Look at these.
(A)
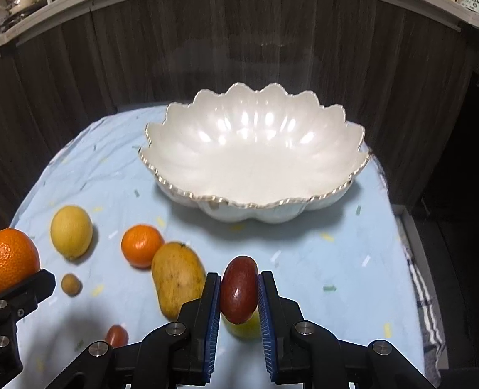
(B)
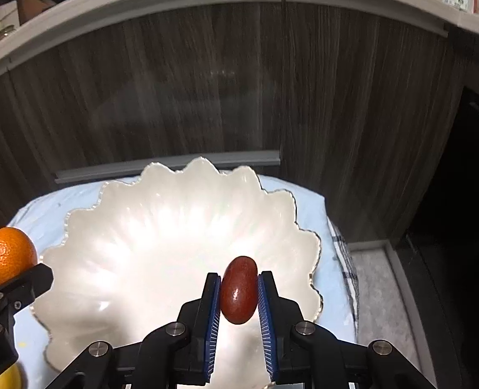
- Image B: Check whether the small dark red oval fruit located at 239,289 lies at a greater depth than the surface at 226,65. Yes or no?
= No.
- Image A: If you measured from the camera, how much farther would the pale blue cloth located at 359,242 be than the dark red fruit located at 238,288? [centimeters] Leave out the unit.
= 14.7
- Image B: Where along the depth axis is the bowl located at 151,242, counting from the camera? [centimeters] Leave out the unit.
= 30.0
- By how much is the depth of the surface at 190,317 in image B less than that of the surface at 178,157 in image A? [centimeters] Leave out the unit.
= 27.0
